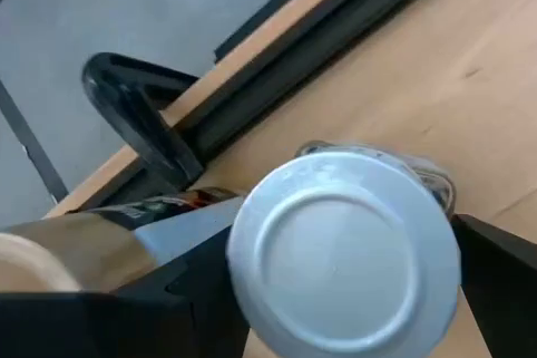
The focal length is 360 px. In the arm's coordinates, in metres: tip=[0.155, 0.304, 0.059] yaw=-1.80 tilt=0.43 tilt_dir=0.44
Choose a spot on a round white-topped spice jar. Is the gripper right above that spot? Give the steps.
Round white-topped spice jar: pixel (341, 259)
Where the gripper would land: (350, 230)
Error right in the picture ≈ 0.005 m (measured parallel to the ground, though from here the point appears left of the landing spot)
Error up in the picture ≈ 0.001 m
Picture right, in the arm's axes = (cos(yaw), sin(yaw)) = (cos(-1.80), sin(-1.80)) = (-0.227, -0.974)
Picture up, in the arm's axes = (-sin(yaw), cos(yaw)) = (0.974, -0.227)
Move = error right × picture right + error up × picture up = 0.005 × (-0.227, -0.974) + 0.001 × (0.974, -0.227) = (0.000, -0.005) m
Target = tip + move = (0.155, 0.304) + (0.000, -0.005) = (0.155, 0.299) m
Length of the move = √(0.000² + (-0.005)²) = 0.005 m
Lined up (within 0.02 m)? 0.005 < 0.02, so yes
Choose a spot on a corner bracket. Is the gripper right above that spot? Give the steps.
Corner bracket: pixel (140, 119)
Where the gripper would land: (350, 230)
Error right in the picture ≈ -0.104 m
Error up in the picture ≈ 0.041 m
Picture right, in the arm's axes = (cos(yaw), sin(yaw)) = (cos(-1.80), sin(-1.80)) = (-0.227, -0.974)
Picture up, in the arm's axes = (-sin(yaw), cos(yaw)) = (0.974, -0.227)
Move = error right × picture right + error up × picture up = -0.104 × (-0.227, -0.974) + 0.041 × (0.974, -0.227) = (0.064, 0.092) m
Target = tip + move = (0.155, 0.304) + (0.064, 0.092) = (0.219, 0.396) m
Length of the move = √(0.064² + 0.092²) = 0.112 m
Lined up (within 0.02 m)? 0.112 ≥ 0.02, so no
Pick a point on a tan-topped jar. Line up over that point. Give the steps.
Tan-topped jar: pixel (19, 263)
Where the gripper would land: (350, 230)
Error right in the picture ≈ -0.066 m
Error up in the picture ≈ -0.002 m
Picture right, in the arm's axes = (cos(yaw), sin(yaw)) = (cos(-1.80), sin(-1.80)) = (-0.227, -0.974)
Picture up, in the arm's axes = (-sin(yaw), cos(yaw)) = (0.974, -0.227)
Move = error right × picture right + error up × picture up = -0.066 × (-0.227, -0.974) + (-0.002) × (0.974, -0.227) = (0.013, 0.065) m
Target = tip + move = (0.155, 0.304) + (0.013, 0.065) = (0.168, 0.369) m
Length of the move = √(0.013² + 0.065²) = 0.066 m
Lined up before the move (within 0.02 m)? 0.066 ≥ 0.02, so no
